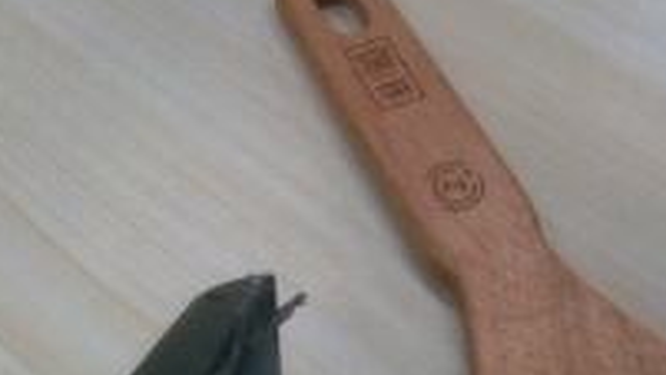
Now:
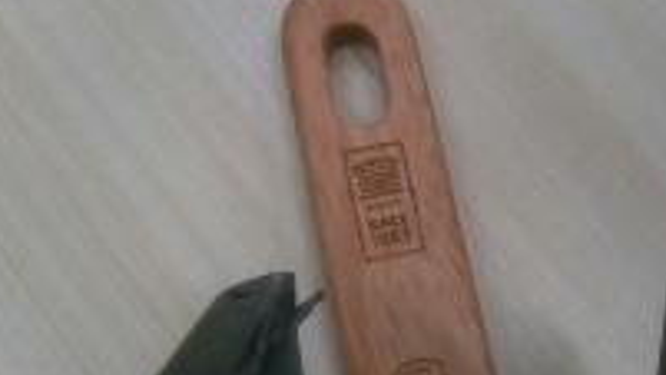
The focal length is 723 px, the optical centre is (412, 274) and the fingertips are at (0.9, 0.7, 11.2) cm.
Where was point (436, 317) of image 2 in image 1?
[447, 134]
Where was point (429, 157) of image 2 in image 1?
[410, 43]
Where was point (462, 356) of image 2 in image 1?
[475, 156]
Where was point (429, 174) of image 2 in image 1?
[413, 52]
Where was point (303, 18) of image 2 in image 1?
out of view
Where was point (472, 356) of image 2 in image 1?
[483, 154]
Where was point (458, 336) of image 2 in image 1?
[468, 145]
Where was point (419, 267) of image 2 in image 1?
[423, 107]
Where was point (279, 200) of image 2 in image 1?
[298, 106]
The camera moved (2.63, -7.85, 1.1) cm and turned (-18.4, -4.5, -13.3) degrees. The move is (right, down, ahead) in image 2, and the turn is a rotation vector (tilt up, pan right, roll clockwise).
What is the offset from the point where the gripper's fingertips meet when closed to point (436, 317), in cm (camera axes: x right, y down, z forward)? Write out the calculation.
Same point in image 1: (447, 134)
Lens distortion: small
Without the rotation = (447, 134) rotated by (18.4, 4.5, 13.3) degrees = (577, -112)
Disparity in y = -112 - 317 = -429 px
Pixels from centre = -112 - 274 = -386 px
Depth = (focal length * move down - pixels from centre * move ahead) / disparity = (723 * (-7.85) - (-386) * 1.1) / (-429) = (-5675.55 - (-424.6)) / (-429) = -5250.95 / (-429) = 12.2 cm
Right of the camera = (x - centre x) * depth / focal length = (436 - 412) * 12.2 / 723 = 0.4 cm
Down from the camera = (y - centre y) * depth / focal length = (317 - 274) * 12.2 / 723 = 0.7 cm
From the fingertips = (right, down, depth) - fingertips = (0.4, 0.7, 12.2) - (0.9, 0.7, 11.2) = (-0.5, 0.0, 1.0) cm
Is that point where the fingertips would close? maybe
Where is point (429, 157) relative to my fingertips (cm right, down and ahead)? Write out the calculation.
Same point in image 1: (410, 43)
Lens distortion: small
Without the rotation = (410, 43) rotated by (18.4, 4.5, 13.3) degrees = (565, -239)
Disparity in y = -239 - 157 = -396 px
Pixels from centre = -239 - 274 = -513 px
Depth = (focal length * move down - pixels from centre * move ahead) / disparity = (723 * (-7.85) - (-513) * 1.1) / (-396) = (-5675.55 - (-564.3)) / (-396) = -5111.25 / (-396) = 12.9 cm
Right of the camera = (x - centre x) * depth / focal length = (429 - 412) * 12.9 / 723 = 0.3 cm
Down from the camera = (y - centre y) * depth / focal length = (157 - 274) * 12.9 / 723 = -2.1 cm
From the fingertips = (right, down, depth) - fingertips = (0.3, -2.1, 12.9) - (0.9, 0.7, 11.2) = (-0.6, -2.8, 1.7) cm
Is that point where the fingertips would close? no
